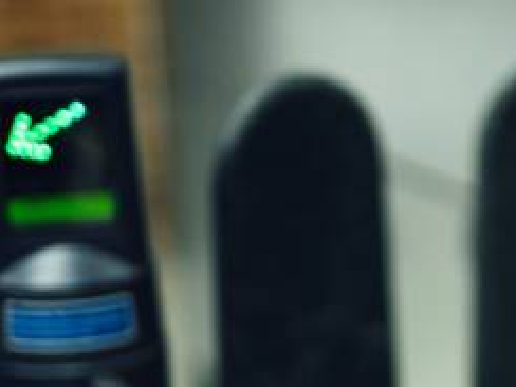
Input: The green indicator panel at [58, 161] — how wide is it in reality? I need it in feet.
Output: 0.3 feet.
